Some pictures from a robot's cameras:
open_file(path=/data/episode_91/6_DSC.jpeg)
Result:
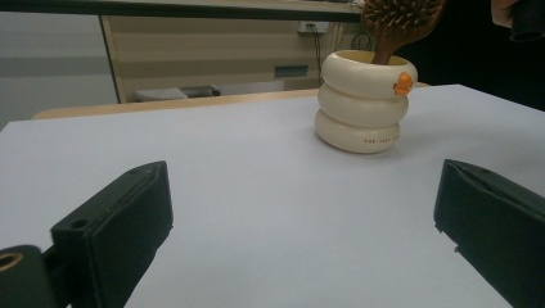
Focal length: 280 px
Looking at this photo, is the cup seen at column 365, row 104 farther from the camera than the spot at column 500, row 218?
yes
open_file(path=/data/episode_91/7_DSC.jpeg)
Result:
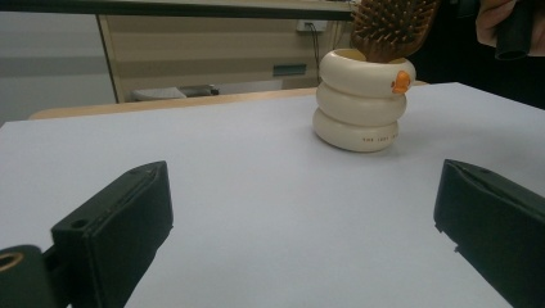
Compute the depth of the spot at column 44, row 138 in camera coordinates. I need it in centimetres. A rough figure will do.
about 30 centimeters
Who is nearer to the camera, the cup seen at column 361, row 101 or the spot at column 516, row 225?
the spot at column 516, row 225
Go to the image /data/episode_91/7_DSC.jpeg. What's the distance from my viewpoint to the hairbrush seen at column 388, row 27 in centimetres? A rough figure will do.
about 29 centimeters
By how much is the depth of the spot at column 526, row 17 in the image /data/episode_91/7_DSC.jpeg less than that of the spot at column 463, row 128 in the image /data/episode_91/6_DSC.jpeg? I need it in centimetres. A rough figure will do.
15 centimeters
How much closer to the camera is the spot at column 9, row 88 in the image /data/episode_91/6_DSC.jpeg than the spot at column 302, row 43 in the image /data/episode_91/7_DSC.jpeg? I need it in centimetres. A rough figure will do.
47 centimeters
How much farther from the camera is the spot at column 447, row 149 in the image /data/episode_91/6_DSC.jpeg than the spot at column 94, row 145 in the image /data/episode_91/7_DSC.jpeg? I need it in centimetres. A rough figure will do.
5 centimeters
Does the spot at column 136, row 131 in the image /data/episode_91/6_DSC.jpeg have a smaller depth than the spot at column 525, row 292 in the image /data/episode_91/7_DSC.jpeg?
no
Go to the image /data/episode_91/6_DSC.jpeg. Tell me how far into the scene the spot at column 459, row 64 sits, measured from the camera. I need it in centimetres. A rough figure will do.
about 100 centimeters
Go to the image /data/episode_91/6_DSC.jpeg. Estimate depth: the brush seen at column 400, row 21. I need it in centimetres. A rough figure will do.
about 29 centimeters
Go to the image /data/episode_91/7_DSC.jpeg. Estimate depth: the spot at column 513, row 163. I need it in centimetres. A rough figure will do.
about 32 centimeters
